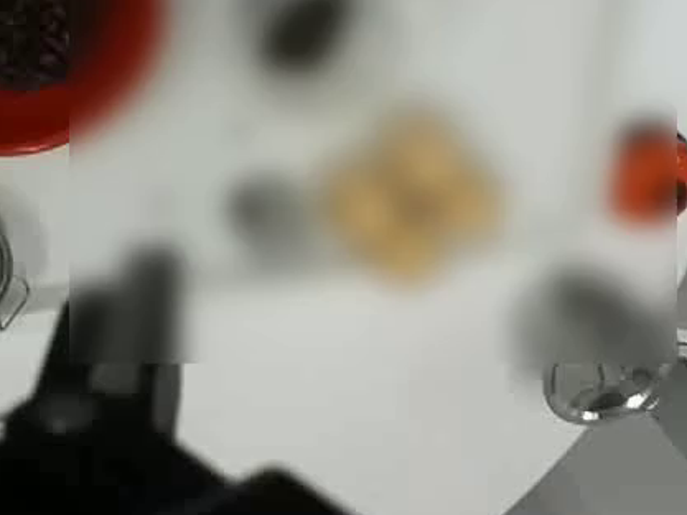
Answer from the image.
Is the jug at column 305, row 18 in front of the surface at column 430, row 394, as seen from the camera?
yes
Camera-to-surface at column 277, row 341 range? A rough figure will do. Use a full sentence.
The z-distance from the camera to the surface at column 277, row 341 is 83cm.
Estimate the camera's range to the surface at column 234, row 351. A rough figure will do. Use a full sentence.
The surface at column 234, row 351 has a depth from the camera of 82cm.
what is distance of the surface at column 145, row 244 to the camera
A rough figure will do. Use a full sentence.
The surface at column 145, row 244 appears at a camera distance of 76cm.
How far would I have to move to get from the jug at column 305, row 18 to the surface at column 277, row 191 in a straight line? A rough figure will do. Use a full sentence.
The jug at column 305, row 18 and the surface at column 277, row 191 sit about 12cm from each other.
